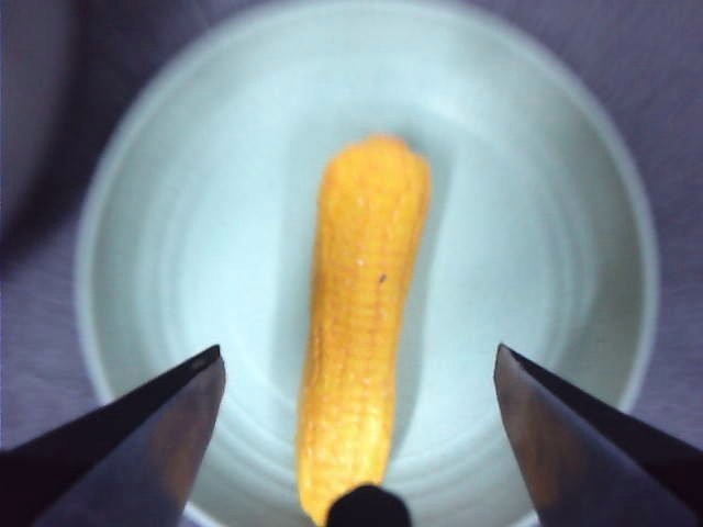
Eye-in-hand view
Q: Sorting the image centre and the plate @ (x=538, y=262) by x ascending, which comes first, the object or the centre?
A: the centre
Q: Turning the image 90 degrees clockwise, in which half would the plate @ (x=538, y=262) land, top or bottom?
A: bottom
